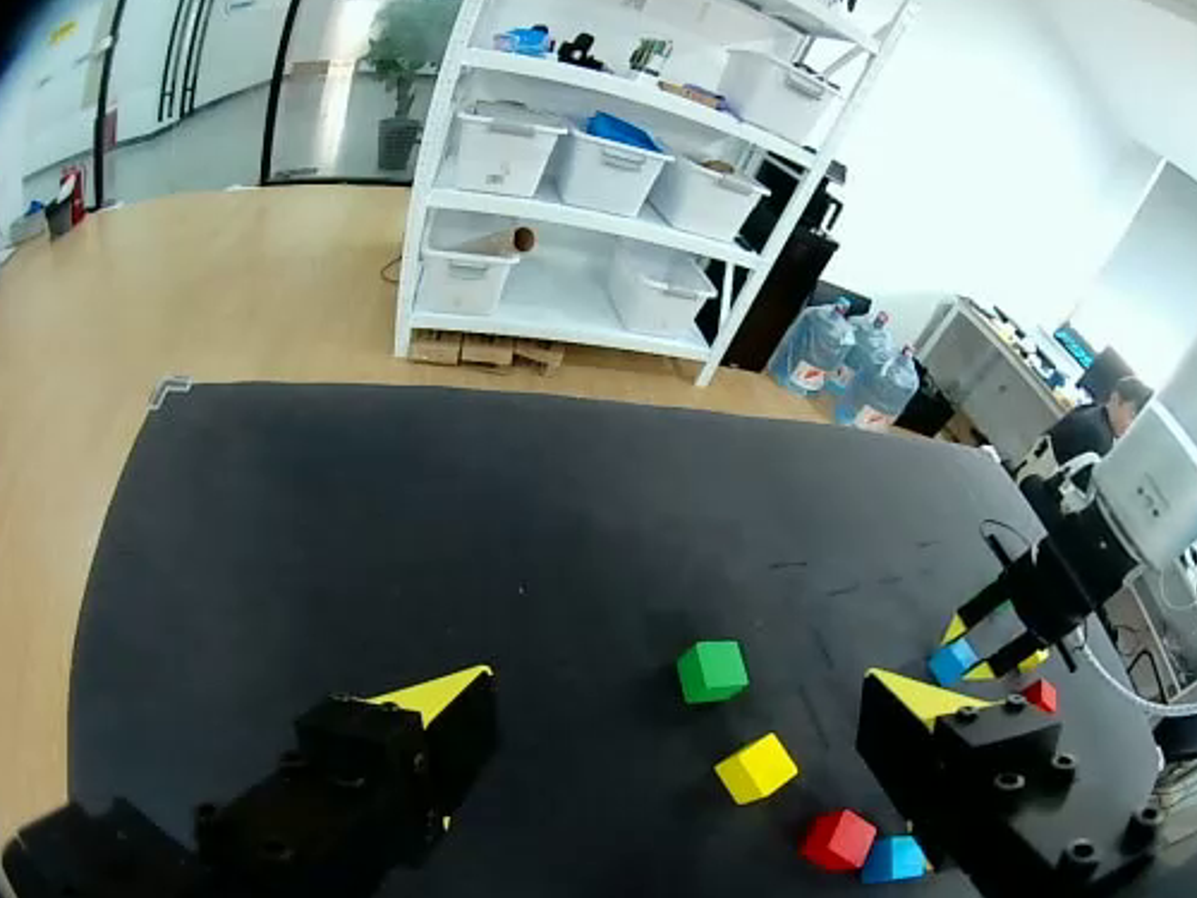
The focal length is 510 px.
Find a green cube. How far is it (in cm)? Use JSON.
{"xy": [714, 674], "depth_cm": 28.4}
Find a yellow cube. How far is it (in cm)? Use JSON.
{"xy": [757, 769], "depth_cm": 24.9}
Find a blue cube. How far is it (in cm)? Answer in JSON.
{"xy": [896, 858], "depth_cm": 23.1}
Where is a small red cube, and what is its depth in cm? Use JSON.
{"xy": [836, 846], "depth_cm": 22.9}
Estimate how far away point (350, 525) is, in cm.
27.3
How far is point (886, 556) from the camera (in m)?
0.473
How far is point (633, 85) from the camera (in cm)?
99.6
